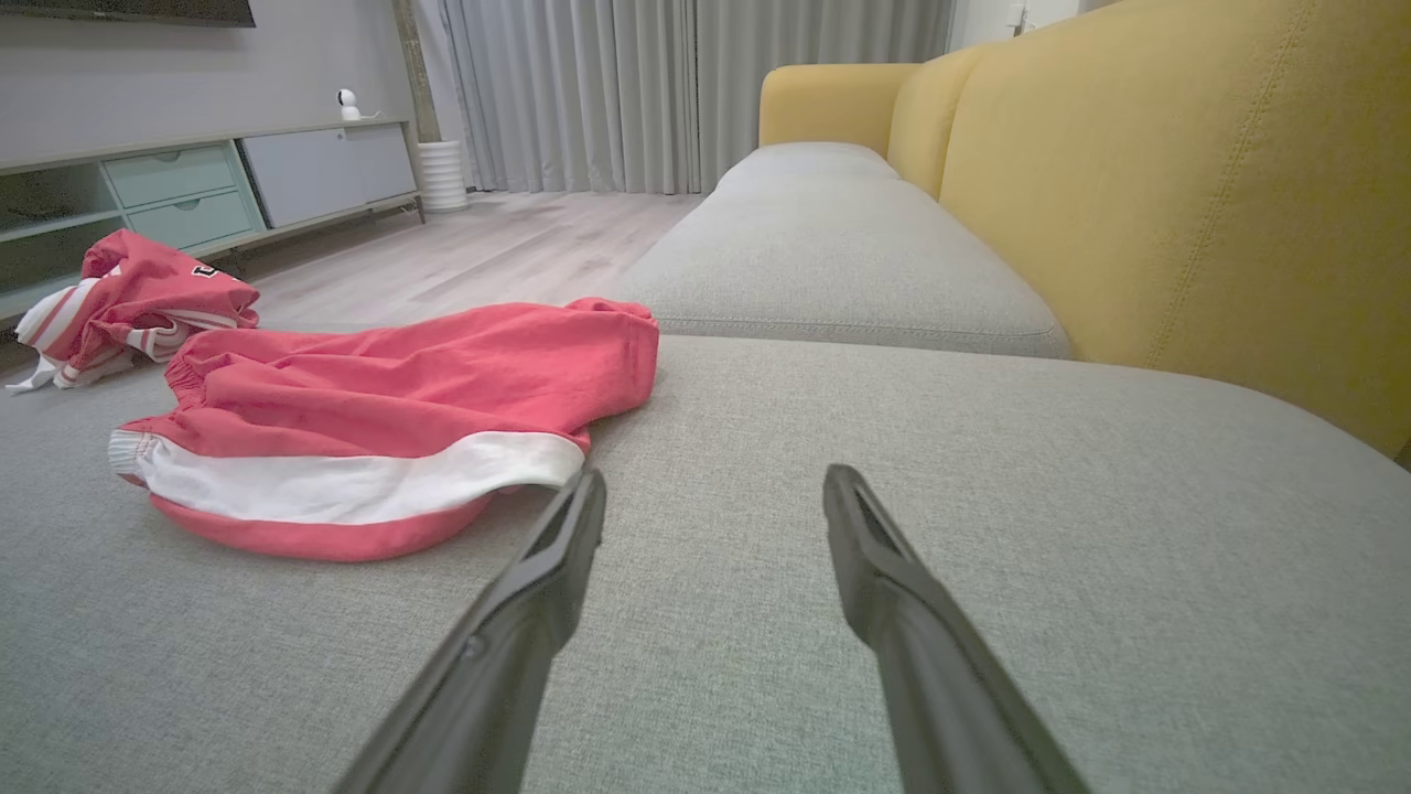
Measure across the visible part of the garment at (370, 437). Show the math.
Real size: about 23.3 cm
Endpoints: (111, 461), (604, 416)
Size in pixels = sqrt((604 - 111)^2 + (461 - 416)^2) = 495 px
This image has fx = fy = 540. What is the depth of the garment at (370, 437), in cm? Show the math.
Distance from the camera = focal length * real size / size in pixels = 540 * 23.3 / 495 = 25.4 cm
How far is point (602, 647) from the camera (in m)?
0.192
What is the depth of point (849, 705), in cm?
17.4
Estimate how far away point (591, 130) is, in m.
3.528
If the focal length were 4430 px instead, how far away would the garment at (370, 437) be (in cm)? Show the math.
Distance from the camera = focal length * real size / size in pixels = 4430 * 23.3 / 495 = 208.5 cm
